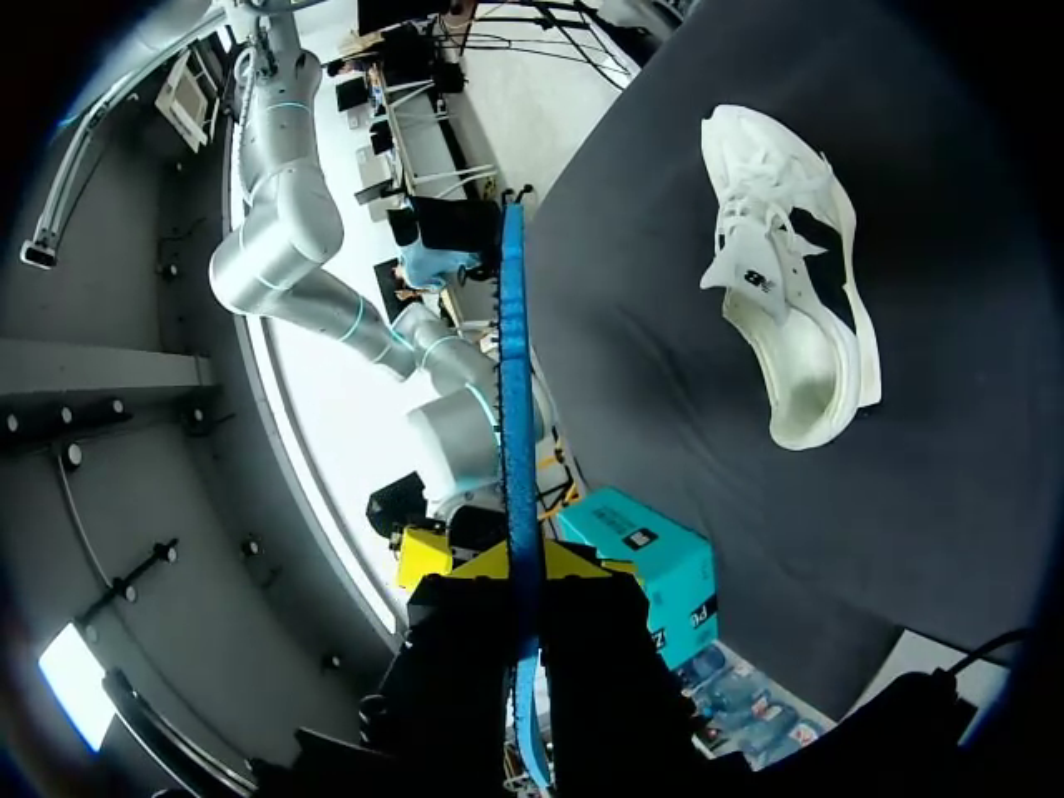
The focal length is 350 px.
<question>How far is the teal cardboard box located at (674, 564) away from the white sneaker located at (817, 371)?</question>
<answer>~16.6 inches.</answer>
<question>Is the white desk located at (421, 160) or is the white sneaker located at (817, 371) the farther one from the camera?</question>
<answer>The white desk.</answer>
